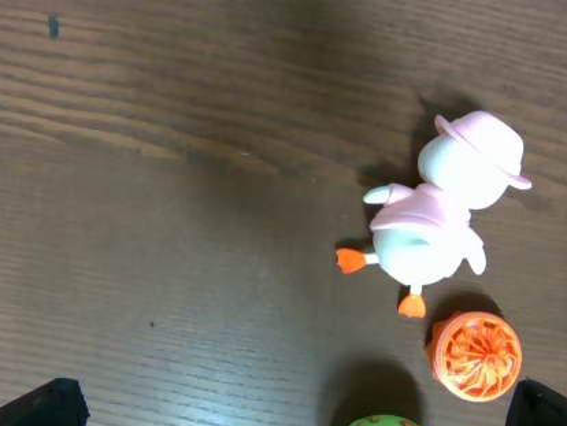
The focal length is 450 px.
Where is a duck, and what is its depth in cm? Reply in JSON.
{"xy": [426, 239], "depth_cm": 23.4}
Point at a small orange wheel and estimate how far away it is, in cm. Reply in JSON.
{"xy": [474, 351], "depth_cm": 25.7}
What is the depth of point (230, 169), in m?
0.280
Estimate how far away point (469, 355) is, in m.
0.256
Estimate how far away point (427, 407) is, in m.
0.279
